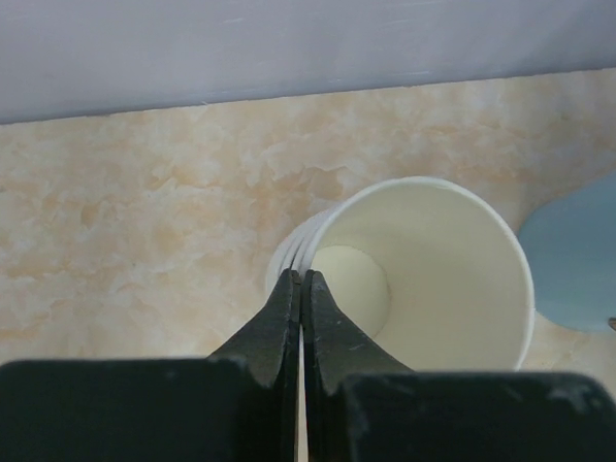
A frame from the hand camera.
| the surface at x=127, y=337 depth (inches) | 14.0 |
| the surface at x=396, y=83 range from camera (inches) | 15.1 |
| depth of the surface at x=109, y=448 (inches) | 1.2 |
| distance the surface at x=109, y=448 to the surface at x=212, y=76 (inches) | 14.3 |
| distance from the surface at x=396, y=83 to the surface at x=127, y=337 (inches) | 12.1 |
